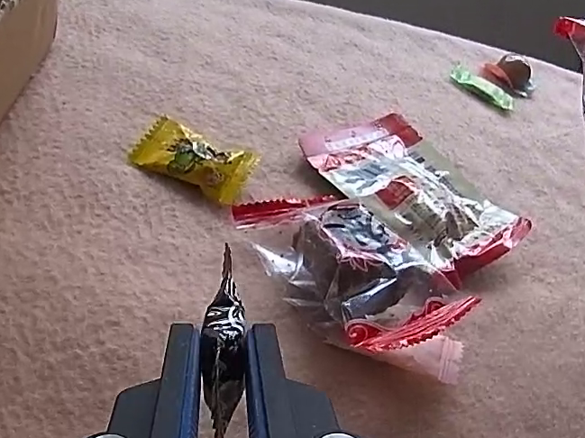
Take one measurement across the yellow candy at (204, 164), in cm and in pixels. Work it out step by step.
Actual size ~ 4.9 cm
Edge pixels: (141, 135), (246, 184)
Size in pixels = sqrt((246 - 141)**2 + (184 - 135)**2) = 116 px
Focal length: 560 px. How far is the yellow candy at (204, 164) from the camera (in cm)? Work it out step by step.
Depth = focal length * actual size / size in pixels = 560 * 4.9 / 116 = 23.7 cm
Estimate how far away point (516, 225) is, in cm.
22.7
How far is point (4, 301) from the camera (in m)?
0.166
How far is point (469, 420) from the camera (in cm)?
17.0
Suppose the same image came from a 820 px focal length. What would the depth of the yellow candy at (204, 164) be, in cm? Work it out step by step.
Depth = focal length * actual size / size in pixels = 820 * 4.9 / 116 = 34.6 cm
